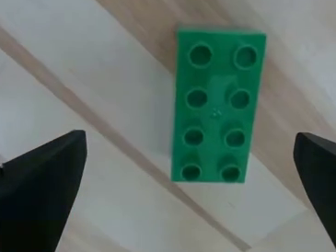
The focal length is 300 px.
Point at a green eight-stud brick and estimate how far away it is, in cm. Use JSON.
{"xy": [217, 105], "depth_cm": 11.3}
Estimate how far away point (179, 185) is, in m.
0.150
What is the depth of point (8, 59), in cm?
12.8
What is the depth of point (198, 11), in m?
0.120
